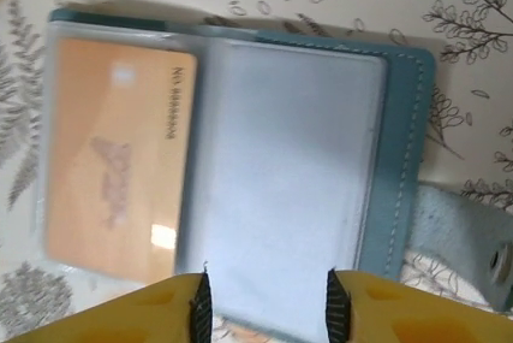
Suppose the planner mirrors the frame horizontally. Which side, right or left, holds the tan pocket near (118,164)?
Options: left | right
right
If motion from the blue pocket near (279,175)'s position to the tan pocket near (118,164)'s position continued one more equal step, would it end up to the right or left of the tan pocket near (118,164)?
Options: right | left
left
